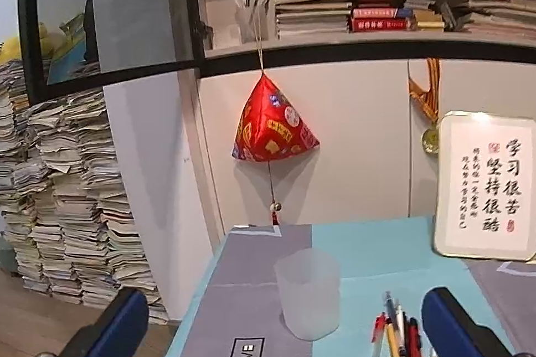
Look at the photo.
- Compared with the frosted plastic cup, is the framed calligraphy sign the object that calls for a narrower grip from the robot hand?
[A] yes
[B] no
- B
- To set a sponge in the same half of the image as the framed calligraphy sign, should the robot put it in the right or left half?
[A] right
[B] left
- A
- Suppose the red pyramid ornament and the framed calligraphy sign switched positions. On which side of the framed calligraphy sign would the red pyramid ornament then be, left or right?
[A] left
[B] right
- B
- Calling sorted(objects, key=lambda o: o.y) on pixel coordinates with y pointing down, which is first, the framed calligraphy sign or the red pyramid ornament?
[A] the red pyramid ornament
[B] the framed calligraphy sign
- A
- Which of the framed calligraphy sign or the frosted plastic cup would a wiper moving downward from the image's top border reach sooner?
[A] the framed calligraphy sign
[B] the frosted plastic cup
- A
